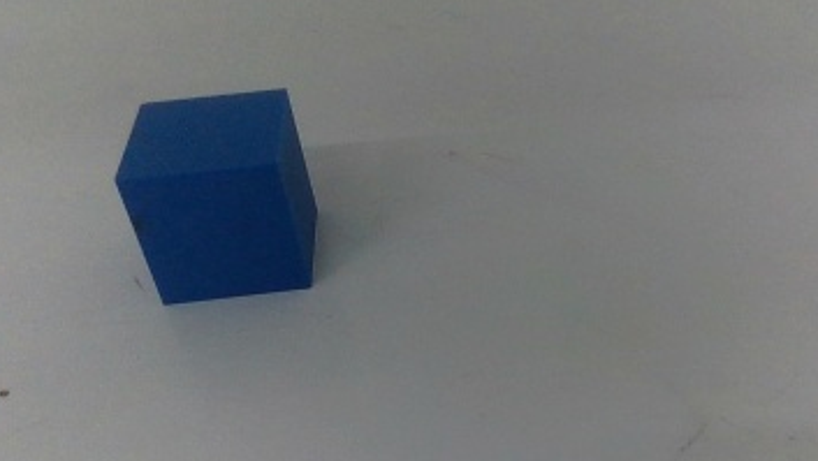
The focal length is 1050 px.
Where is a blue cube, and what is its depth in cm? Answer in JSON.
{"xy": [214, 174], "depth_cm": 33.6}
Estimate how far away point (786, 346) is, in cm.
33.3
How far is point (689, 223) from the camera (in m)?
0.39
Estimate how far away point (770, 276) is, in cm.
36.1
